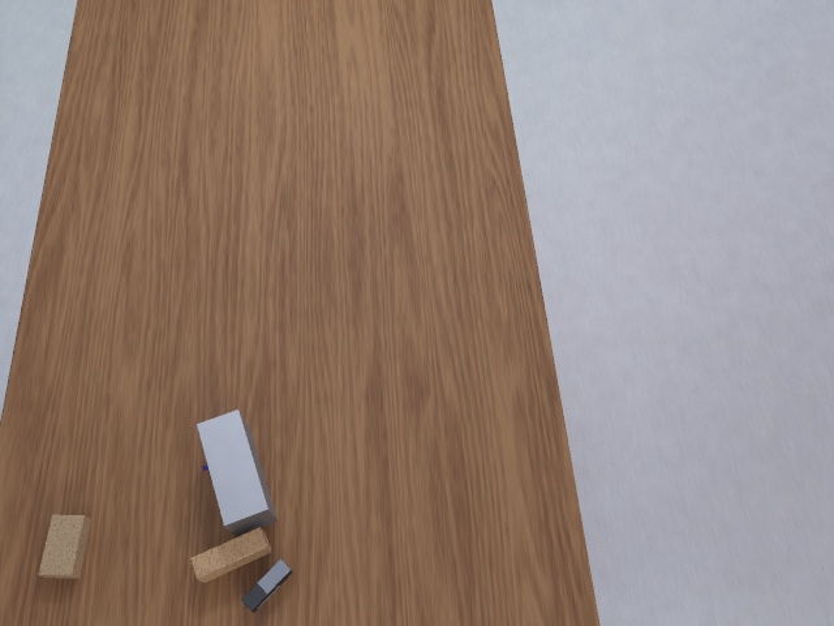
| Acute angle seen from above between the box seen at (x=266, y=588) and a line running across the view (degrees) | 47° |
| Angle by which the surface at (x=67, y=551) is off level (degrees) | 0° |
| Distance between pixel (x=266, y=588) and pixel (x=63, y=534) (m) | 0.225 m |
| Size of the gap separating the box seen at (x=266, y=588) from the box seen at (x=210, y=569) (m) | 0.016 m |
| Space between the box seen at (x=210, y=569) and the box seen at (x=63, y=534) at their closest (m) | 0.122 m |
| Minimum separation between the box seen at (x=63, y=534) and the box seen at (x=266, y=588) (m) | 0.178 m |
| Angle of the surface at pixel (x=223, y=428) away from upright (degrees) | 90° |
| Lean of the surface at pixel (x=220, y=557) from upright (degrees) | 89° |
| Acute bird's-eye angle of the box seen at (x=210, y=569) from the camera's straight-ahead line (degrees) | 65° |
